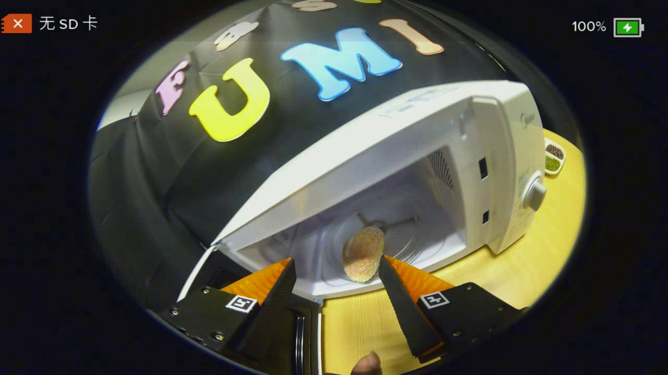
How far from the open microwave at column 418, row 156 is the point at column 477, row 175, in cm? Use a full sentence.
In the real scene, the point at column 477, row 175 and the open microwave at column 418, row 156 are separated by 7.4 cm, point to point.

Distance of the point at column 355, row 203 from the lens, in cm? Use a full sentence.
The point at column 355, row 203 lies at roughly 42.8 cm from the camera.

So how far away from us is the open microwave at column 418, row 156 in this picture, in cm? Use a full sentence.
The depth of the open microwave at column 418, row 156 is 10.6 cm.

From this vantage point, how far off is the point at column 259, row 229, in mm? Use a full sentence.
Looking through the camera, the point at column 259, row 229 is about 148 mm away.

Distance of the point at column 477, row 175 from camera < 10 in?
yes

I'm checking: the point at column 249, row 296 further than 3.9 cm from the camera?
yes

